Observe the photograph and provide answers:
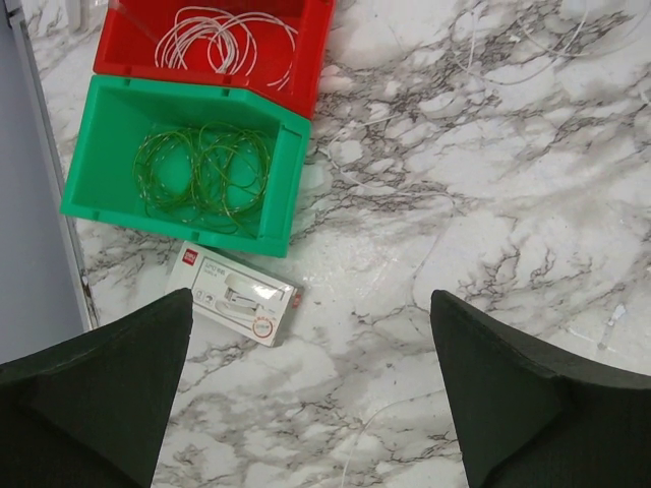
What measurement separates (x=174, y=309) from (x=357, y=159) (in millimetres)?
265

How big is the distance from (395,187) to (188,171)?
0.654 feet

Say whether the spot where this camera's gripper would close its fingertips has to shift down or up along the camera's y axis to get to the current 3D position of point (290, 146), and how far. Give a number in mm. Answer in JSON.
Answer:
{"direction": "up", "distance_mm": 105}

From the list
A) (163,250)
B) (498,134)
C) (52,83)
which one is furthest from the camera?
(52,83)

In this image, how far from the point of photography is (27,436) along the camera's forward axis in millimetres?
67

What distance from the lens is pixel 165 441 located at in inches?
14.75

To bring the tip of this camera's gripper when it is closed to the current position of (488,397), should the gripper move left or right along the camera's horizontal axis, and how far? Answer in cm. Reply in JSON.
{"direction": "right", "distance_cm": 4.5}

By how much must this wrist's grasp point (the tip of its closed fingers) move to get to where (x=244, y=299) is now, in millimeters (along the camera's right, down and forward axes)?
(-64, 24, 187)

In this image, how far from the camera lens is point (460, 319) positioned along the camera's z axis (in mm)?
116

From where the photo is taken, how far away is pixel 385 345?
0.344m

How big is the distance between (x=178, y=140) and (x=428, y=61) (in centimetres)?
24.9

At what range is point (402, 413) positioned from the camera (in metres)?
0.336

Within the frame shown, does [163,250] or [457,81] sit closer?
[457,81]

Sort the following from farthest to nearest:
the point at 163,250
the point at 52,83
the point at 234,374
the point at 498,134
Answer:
1. the point at 52,83
2. the point at 163,250
3. the point at 234,374
4. the point at 498,134

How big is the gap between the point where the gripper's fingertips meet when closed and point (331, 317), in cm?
21.1

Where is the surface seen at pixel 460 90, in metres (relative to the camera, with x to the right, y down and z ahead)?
(0.116, -0.140, 0.351)

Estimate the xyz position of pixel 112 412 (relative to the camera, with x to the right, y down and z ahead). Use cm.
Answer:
(-5.1, 3.8, 9.3)

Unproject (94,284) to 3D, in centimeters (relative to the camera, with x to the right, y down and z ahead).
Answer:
(-24.0, 3.6, 40.4)

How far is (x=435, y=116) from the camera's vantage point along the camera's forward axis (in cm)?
35.3

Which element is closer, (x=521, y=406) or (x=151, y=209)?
(x=521, y=406)

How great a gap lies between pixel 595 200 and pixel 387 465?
11.01 inches

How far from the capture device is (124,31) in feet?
1.118

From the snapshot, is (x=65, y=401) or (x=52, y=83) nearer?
(x=65, y=401)

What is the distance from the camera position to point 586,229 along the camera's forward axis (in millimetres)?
322

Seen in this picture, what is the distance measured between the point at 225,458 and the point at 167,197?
0.251 metres

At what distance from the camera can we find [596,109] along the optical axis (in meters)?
0.328

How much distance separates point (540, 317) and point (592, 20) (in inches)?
10.06
